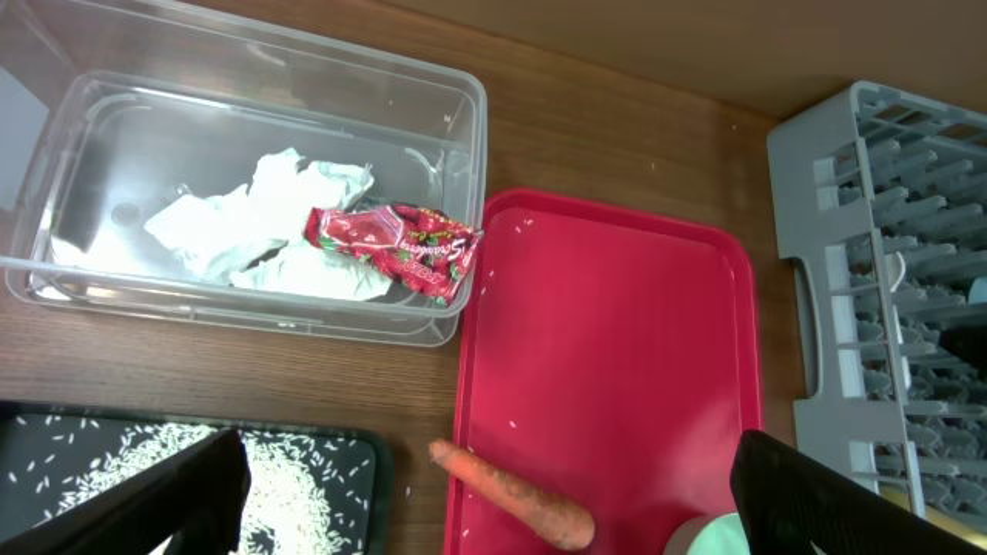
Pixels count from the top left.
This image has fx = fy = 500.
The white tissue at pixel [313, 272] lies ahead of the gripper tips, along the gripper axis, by 27.6 centimetres.
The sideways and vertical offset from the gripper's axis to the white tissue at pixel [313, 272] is 13.8 centimetres left and 9.2 centimetres down.
